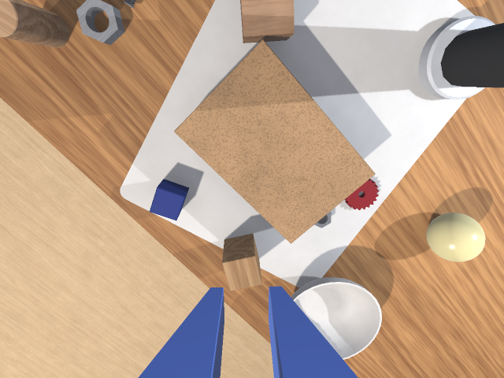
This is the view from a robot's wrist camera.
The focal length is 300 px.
Left or right: which way must the jaws travel to line up with the cube at (267, 20)?
=> right
From the wrist cam's point of view, where is the cylinder relative to the gripper's aim, horizontally and vertically? Give it in centimeters. A rough figure will do. Say it as you would aloud.
=> left twenty centimetres, then up fifteen centimetres
State the lateral offset of the cube at (168, 199) with respect to the gripper tips. Give it in centimeters. A rough figure will do. Say it as you would aloud.
=> left ten centimetres
Check which is nearer my gripper tips — the gear or the block at (241, 262).
=> the block
Teleop check — nudging the hand 40 centimetres forward, would it still be short of the bowl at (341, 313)? True or false?
=> false
Which is nearer to the fingers' tips: the spot at (178, 112) or the nut at (89, 21)?
=> the spot at (178, 112)
Measure the sideways offset of the bowl from the jaws. Give it in centimeters. A rough figure will do. Say it as you would aloud.
=> right fifteen centimetres
Which way is the box at (275, 145), left or right of the gripper jaws?
=> right
